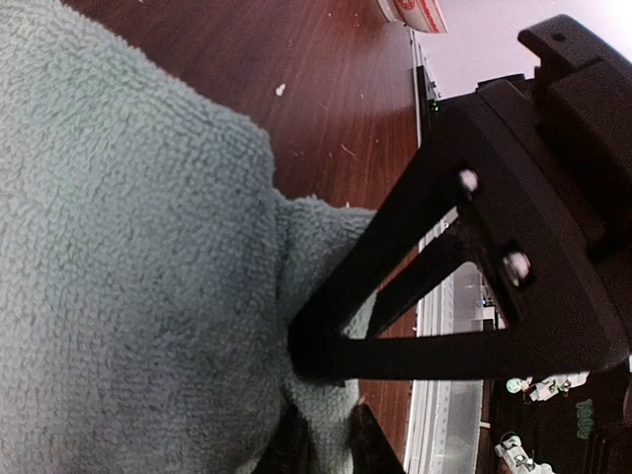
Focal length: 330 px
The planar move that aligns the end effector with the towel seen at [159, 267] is 3.5 cm left and 5.7 cm up.
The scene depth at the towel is 6.3 cm.
